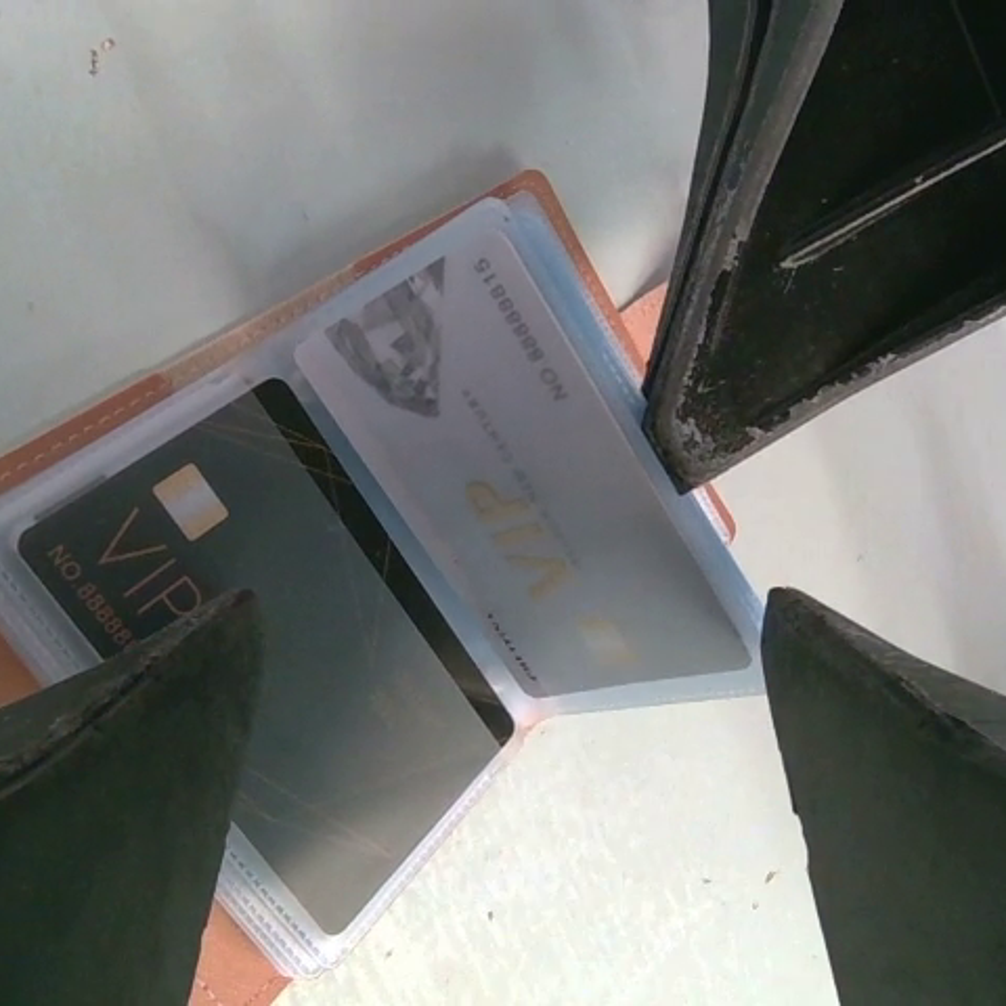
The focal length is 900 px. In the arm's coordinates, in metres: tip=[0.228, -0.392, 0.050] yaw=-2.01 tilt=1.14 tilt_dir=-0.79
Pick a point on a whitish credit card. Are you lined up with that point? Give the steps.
Whitish credit card: at (445, 372)
Spot straight below the gripper: (422, 616)
Gap right in the picture ≈ -0.012 m, ignoring height (the point only appears right of the landing spot because of the viewpoint)
Gap up in the picture ≈ 0.040 m
Picture right, in the arm's axes = (cos(yaw), sin(yaw)) = (cos(-2.01), sin(-2.01)) = (-0.425, -0.905)
Picture up, in the arm's axes = (-sin(yaw), cos(yaw)) = (0.905, -0.425)
Move = gap right · picture right + gap up · picture up = -0.012 · (-0.425, -0.905) + 0.040 · (0.905, -0.425) = (0.041, -0.006) m
Target = tip + move = (0.228, -0.392) + (0.041, -0.006) = (0.269, -0.398) m
Distance to move = √(0.041² + (-0.006)²) = 0.041 m
Lined up (within 0.02 m)? 0.041 ≥ 0.02, so no
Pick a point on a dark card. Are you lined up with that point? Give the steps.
Dark card: at (235, 512)
Spot straight below the gripper: (422, 616)
Gap right in the picture ≈ -0.037 m
Gap up in the picture ≈ 0.017 m
Picture right, in the arm's axes = (cos(yaw), sin(yaw)) = (cos(-2.01), sin(-2.01)) = (-0.425, -0.905)
Picture up, in the arm's axes = (-sin(yaw), cos(yaw)) = (0.905, -0.425)
Move = gap right · picture right + gap up · picture up = -0.037 · (-0.425, -0.905) + 0.017 · (0.905, -0.425) = (0.031, 0.026) m
Target = tip + move = (0.228, -0.392) + (0.031, 0.026) = (0.259, -0.366) m
Distance to move = √(0.031² + 0.026²) = 0.040 m
Lined up (within 0.02 m)? 0.040 ≥ 0.02, so no
